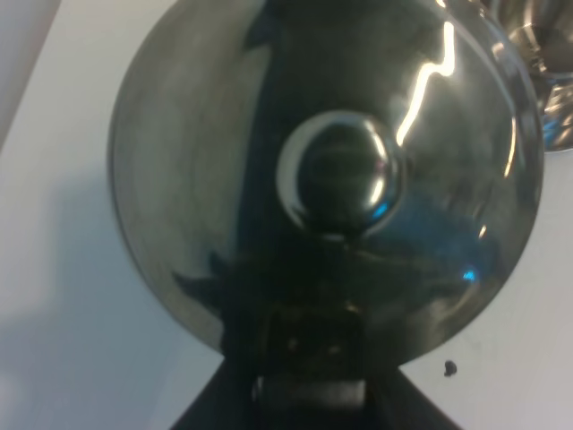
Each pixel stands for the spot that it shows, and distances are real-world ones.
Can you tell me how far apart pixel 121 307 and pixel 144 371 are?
1.59 inches

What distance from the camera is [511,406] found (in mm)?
264

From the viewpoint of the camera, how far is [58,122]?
361 mm

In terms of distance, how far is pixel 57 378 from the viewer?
1.087 feet

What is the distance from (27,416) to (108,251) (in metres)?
0.109

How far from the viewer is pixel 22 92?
0.378m

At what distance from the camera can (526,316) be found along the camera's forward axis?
272 millimetres

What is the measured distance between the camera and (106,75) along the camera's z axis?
0.360 meters

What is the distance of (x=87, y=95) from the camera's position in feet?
1.181

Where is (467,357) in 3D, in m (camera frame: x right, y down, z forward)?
(0.091, 0.073, 0.274)

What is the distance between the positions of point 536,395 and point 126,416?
0.220m

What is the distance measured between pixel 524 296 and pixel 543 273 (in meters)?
0.015

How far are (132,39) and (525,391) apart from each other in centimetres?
30.9

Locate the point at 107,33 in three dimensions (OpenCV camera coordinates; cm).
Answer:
(-11.8, -11.9, 36.5)

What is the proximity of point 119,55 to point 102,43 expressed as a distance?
0.054 ft

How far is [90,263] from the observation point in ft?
1.115

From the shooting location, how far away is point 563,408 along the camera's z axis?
259 mm

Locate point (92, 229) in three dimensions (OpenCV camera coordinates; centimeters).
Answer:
(-12.1, 1.1, 34.4)
